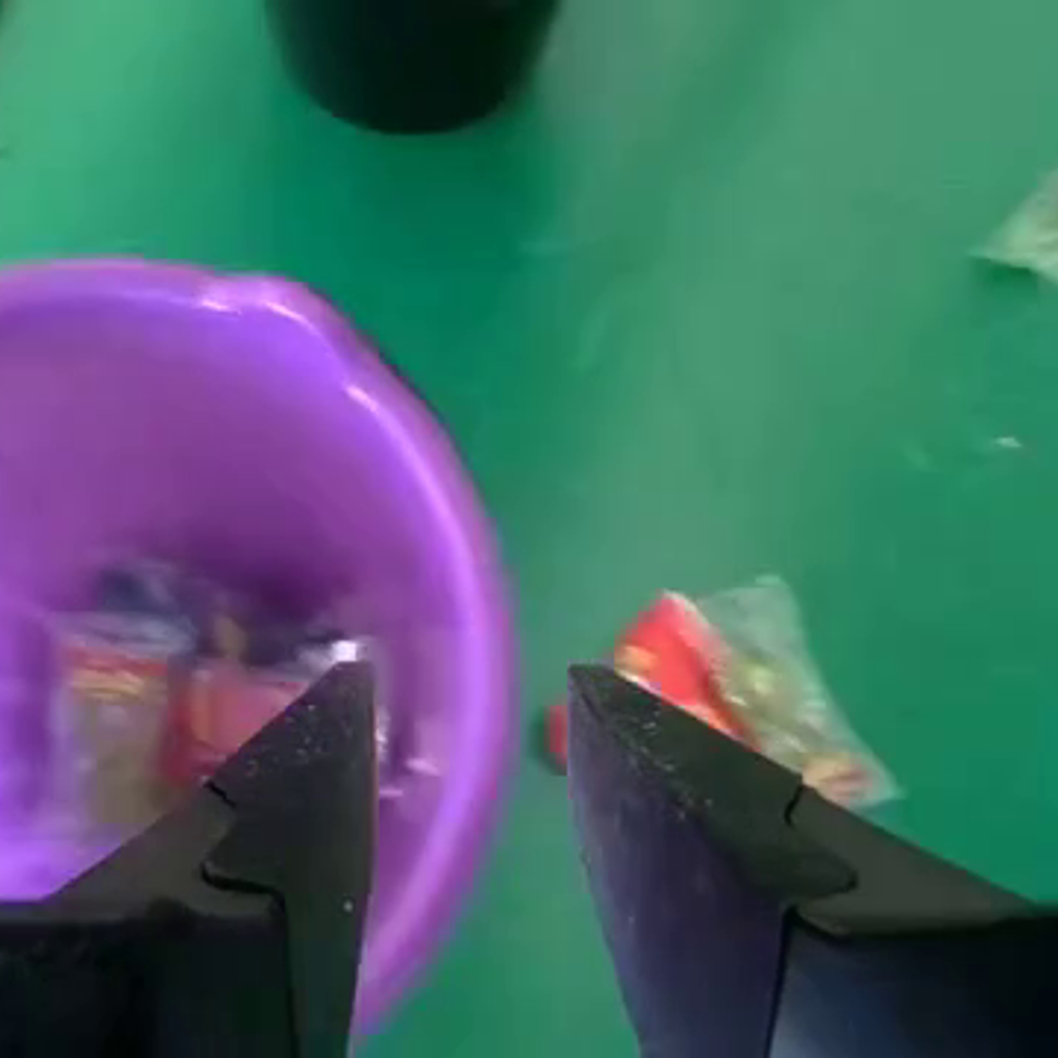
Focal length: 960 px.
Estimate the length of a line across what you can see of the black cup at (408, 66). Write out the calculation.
Real span ≈ 8.8 cm
Edge pixels: (289, 66), (530, 66)
Apparent span = 530 - 289 = 241 px
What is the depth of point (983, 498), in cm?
32.4
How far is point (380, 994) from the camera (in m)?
0.159
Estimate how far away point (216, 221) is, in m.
0.351
